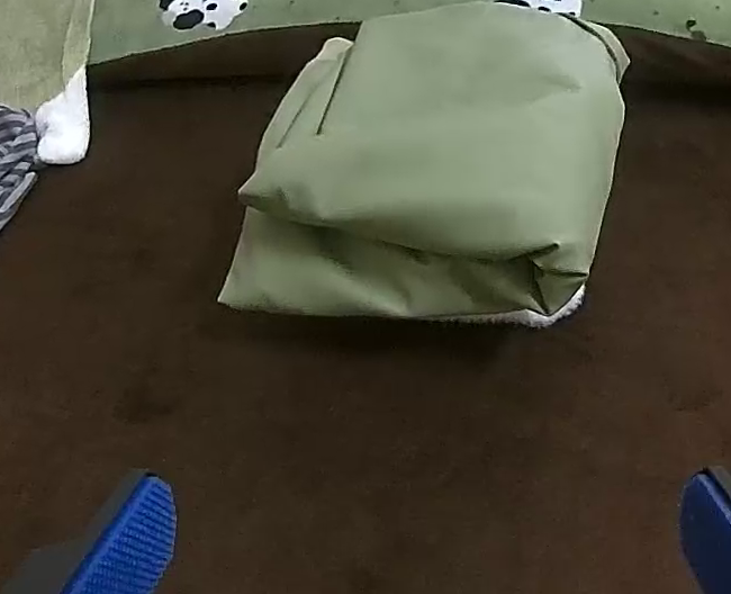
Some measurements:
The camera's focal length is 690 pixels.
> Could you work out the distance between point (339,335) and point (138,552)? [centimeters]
Somewhere around 44.5 cm.
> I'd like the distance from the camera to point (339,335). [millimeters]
It's about 549 mm away.
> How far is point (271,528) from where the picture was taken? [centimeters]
That's 45.0 cm.
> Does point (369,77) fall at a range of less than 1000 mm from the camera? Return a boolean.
True
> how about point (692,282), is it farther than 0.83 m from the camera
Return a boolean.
False
